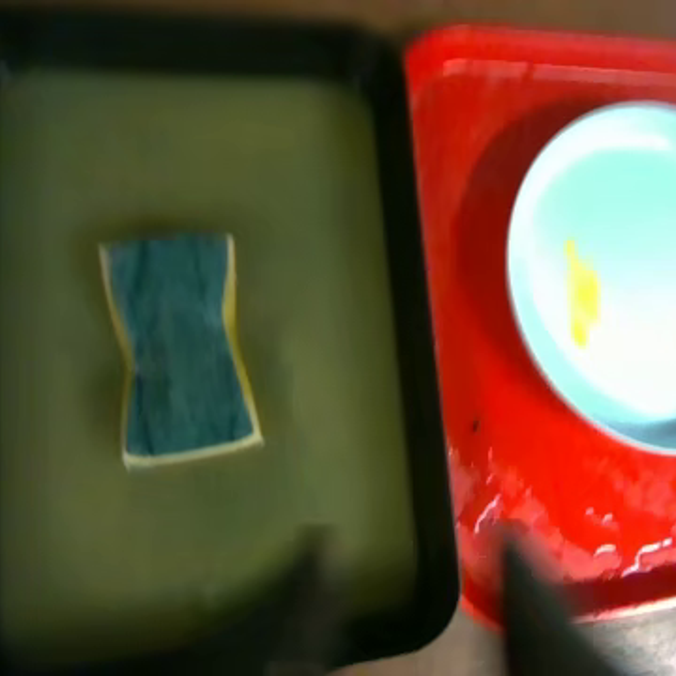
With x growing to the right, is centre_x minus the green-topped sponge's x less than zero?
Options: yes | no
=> no
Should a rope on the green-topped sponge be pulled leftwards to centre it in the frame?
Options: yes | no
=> no
